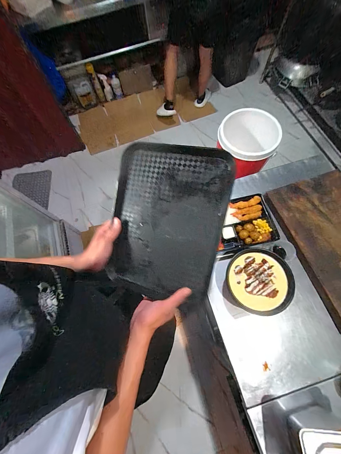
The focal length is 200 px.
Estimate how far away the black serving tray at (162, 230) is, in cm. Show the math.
Edges: (179, 145), (157, 300)
Actual size ≈ 35.6 cm
Apparent size = sqrt((179 - 157)^2 + (300 - 145)^2) = 157 px
Distance from the camera = focal length * actual size / apparent size = 200 * 35.6 / 157 = 45.4 cm
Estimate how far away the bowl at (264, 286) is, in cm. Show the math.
Edges: (225, 282), (294, 282)
Actual size ≈ 22.1 cm
Apparent size = 294 - 225 = 69 px
Distance from the camera = focal length * actual size / apparent size = 200 * 22.1 / 69 = 64.1 cm
